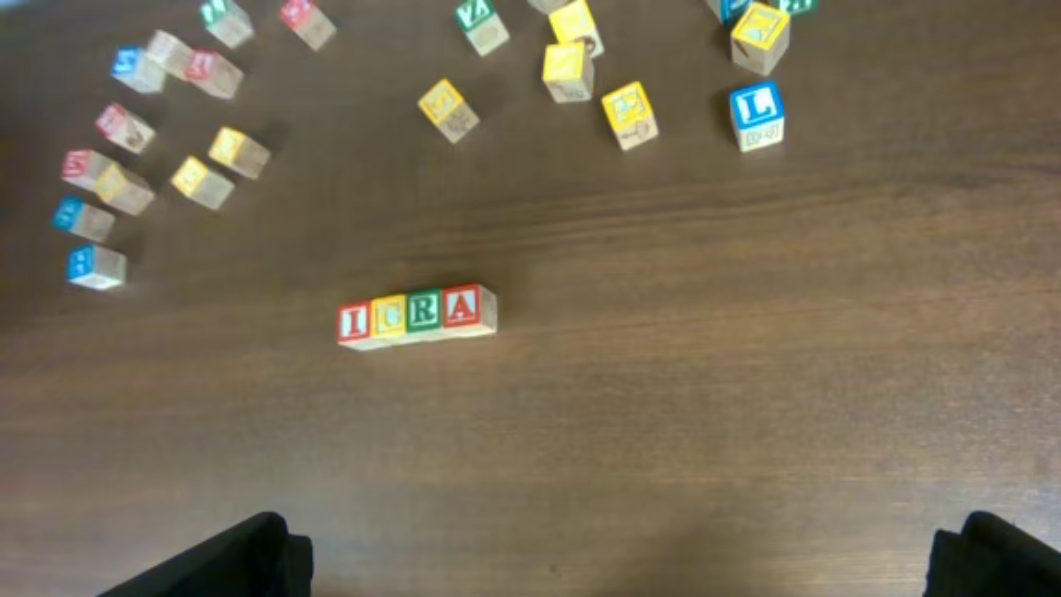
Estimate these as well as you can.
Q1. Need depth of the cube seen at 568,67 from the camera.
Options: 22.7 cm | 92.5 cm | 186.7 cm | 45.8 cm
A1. 45.8 cm

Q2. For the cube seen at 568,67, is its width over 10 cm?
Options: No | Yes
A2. No

